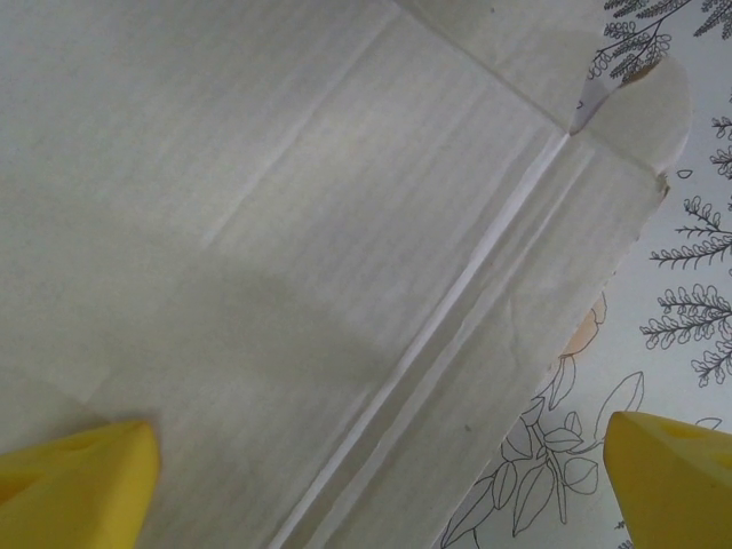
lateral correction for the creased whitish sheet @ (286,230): Left.
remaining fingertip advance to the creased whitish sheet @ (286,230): 29 millimetres.
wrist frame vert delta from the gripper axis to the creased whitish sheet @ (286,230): 36 millimetres up.
